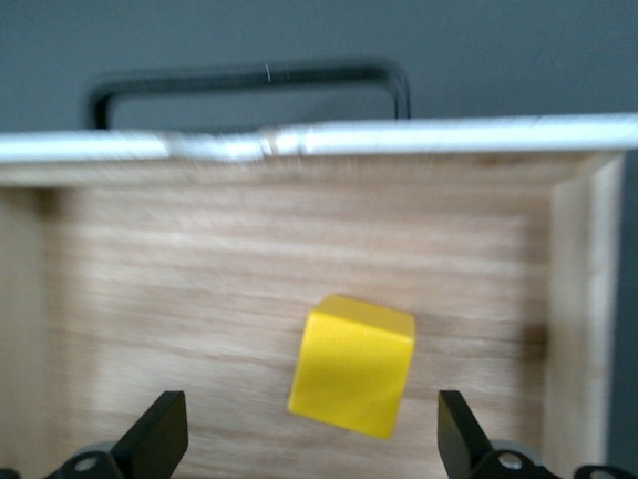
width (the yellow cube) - 4.9 cm
